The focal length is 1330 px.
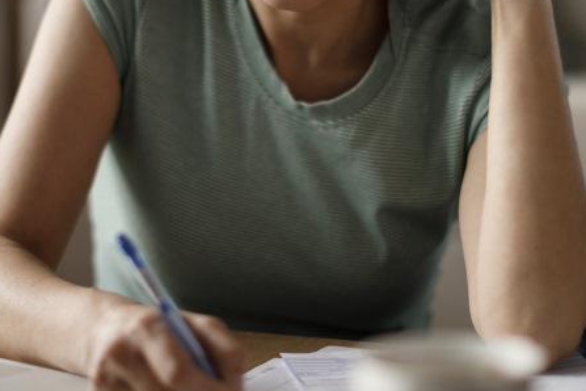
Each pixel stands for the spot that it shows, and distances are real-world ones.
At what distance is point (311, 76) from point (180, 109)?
0.45ft

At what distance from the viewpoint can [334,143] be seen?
4.12 ft

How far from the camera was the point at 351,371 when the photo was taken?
861mm

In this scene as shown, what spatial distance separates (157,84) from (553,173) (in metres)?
0.40

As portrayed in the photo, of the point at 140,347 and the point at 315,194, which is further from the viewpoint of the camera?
the point at 315,194

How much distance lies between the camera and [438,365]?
575 mm

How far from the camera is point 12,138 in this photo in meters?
1.15

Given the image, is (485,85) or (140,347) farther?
(485,85)

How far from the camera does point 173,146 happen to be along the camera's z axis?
126cm

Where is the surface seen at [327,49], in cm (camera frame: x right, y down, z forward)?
(3, -14, 131)

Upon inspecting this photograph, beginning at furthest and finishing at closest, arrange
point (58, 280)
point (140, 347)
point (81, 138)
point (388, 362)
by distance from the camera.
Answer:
point (81, 138) > point (58, 280) > point (140, 347) > point (388, 362)

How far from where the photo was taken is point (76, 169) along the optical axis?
116 cm

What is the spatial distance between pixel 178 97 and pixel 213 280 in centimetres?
18

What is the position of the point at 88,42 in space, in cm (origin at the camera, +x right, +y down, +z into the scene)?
(-19, -14, 121)

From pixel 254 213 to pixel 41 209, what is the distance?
226 mm

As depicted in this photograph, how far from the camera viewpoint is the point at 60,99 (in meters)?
1.17

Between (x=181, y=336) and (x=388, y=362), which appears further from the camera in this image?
(x=181, y=336)

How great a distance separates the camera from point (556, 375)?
87 cm

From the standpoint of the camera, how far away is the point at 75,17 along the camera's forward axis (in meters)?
1.22

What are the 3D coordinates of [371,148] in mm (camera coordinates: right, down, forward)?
(74, -44, 1253)

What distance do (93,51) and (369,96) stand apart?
0.86ft

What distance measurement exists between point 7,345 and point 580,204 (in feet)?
1.50

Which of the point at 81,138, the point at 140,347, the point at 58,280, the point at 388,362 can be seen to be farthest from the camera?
the point at 81,138
